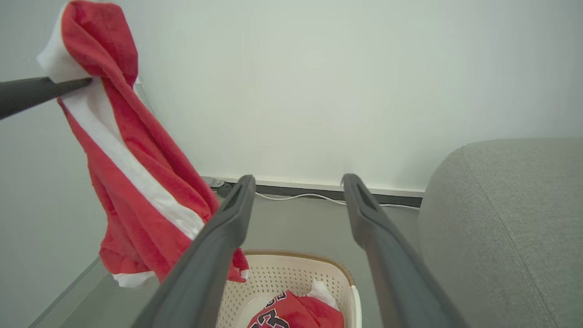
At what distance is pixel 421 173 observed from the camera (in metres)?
0.63

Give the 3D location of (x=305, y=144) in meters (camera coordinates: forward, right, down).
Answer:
(0.677, 0.042, -0.058)

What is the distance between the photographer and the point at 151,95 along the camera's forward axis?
28.04 inches

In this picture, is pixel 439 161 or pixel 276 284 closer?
pixel 276 284

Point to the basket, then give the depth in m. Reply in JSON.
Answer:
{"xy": [282, 273], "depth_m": 0.485}

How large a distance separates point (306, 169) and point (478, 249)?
0.50 m

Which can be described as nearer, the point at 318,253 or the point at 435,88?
the point at 435,88

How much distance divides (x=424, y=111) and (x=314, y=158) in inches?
12.37

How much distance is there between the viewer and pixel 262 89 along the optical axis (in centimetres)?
61.2

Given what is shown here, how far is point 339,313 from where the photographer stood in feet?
1.35

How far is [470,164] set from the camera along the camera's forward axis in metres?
0.36

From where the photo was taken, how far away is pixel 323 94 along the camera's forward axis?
580 millimetres

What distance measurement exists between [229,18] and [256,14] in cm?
6.8

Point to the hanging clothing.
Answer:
(136, 181)

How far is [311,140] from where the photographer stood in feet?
2.19

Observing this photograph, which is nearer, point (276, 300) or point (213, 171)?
point (276, 300)

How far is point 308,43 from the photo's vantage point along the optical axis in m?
0.52

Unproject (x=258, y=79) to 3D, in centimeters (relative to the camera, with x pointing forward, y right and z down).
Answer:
(60.0, -8.8, -22.4)

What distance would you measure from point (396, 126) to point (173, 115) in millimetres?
686
